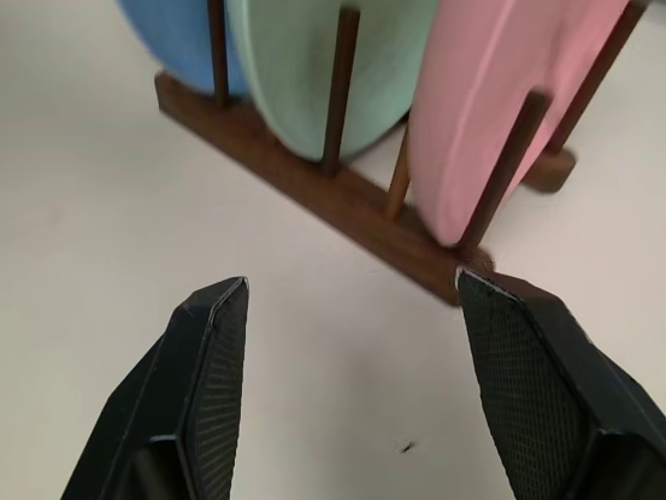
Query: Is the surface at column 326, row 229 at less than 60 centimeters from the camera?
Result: Yes.
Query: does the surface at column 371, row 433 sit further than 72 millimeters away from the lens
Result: Yes.
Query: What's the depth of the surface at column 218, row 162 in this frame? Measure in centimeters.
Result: ~26.1 centimeters.
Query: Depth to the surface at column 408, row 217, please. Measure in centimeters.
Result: ~21.5 centimeters.
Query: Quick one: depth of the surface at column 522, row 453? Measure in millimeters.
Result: ~75 millimeters.
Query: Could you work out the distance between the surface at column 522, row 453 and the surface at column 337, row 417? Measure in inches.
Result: ~4.0 inches.
